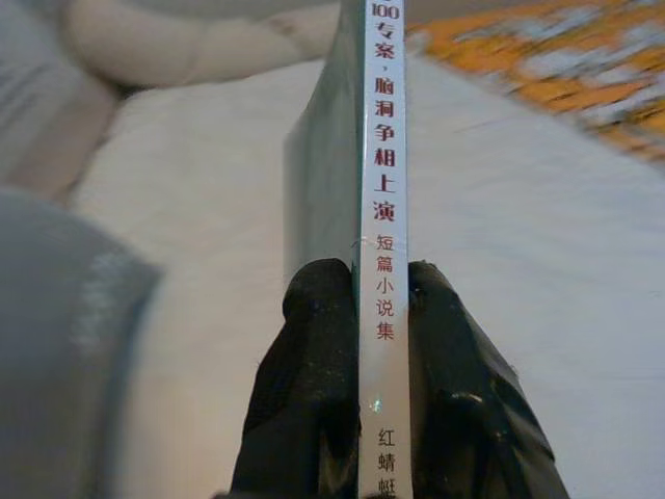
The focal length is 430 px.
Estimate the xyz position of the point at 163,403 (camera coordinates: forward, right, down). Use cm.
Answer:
(31.8, -13.0, 11.5)

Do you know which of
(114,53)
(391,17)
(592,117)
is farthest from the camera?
(114,53)

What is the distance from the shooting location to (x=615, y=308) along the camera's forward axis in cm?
35.3

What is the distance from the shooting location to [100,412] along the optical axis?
0.298 meters

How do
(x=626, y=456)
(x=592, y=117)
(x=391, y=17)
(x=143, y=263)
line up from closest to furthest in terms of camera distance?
(x=391, y=17), (x=626, y=456), (x=143, y=263), (x=592, y=117)

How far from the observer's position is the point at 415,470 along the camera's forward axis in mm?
69

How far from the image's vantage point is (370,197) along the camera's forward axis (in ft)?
0.278

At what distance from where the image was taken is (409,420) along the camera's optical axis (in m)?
0.072

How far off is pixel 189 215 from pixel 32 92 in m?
0.427

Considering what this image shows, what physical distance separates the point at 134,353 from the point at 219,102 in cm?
61.8

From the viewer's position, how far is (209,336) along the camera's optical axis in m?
0.367

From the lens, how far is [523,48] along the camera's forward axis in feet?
2.959

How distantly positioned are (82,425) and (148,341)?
0.108 metres

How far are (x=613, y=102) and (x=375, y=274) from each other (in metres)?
0.725

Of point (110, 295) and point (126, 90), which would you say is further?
point (126, 90)

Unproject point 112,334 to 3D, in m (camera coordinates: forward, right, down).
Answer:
(0.340, -0.181, 0.067)

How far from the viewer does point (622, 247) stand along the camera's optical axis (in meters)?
0.409

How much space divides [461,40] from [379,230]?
1.077 m

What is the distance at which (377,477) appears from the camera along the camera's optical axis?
0.228ft

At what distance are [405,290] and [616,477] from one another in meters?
0.266

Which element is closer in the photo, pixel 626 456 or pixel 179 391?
pixel 626 456

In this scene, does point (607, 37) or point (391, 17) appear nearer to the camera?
point (391, 17)

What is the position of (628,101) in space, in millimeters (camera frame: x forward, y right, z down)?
(623, 431, -221)
